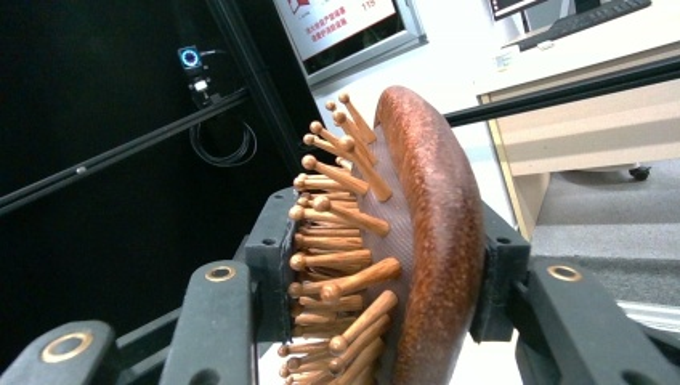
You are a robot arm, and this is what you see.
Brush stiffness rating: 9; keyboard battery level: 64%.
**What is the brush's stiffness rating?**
The brush's stiffness rating is 9.

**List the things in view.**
A hairbrush, gripper jaws, a camera with a cable, a poster or screen, a keyboard, a desk and black rails.

**By how much does the camera's distance to the wooden bristles @ (x=337, y=241) exceed its distance to the point at (x=453, y=347) in cm? Digits only.**
2.7

**How far would I have to move to get from the point at (x=573, y=225) to the wooden bristles @ (x=337, y=241) in a straight line in cm? Digits only.**
164.7

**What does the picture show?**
A dark robotic gripper holds a brown hairbrush with wooden bristles in a room with a desk and a screen.

**Find the depth of the point at (x=563, y=31). Use cm. Digits only.**
119.2

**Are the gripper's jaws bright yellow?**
No, they're dark grey.

